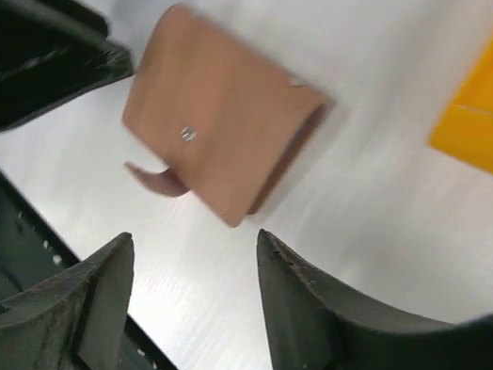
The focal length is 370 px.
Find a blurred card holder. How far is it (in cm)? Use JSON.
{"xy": [219, 120], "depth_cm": 19.2}
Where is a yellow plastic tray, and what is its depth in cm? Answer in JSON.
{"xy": [473, 116], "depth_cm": 11.3}
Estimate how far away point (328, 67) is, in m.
0.173
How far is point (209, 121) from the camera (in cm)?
19.6
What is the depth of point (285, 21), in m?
0.182
